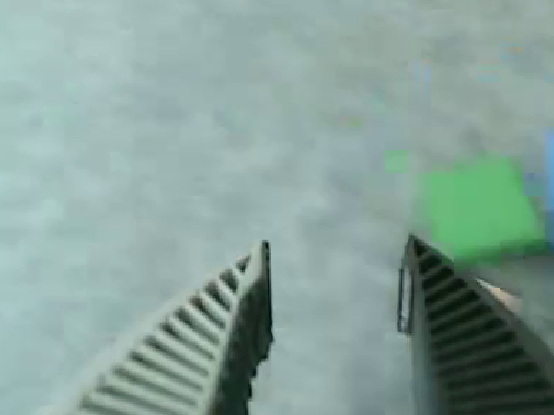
Would you say the green square is wider than 5 cm?
a) No
b) Yes
-> a) No
How far from the camera would you say the green square is?
a) 20.9 cm
b) 9.5 cm
-> a) 20.9 cm
